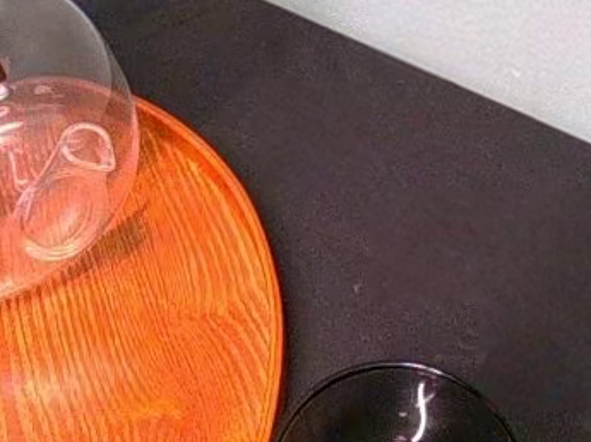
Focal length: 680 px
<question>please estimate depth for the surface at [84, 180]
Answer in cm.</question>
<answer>22.0 centimetres.</answer>
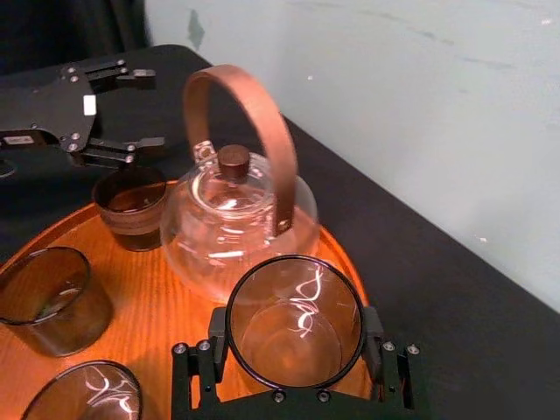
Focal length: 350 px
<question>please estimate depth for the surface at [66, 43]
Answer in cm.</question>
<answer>83.2 centimetres.</answer>
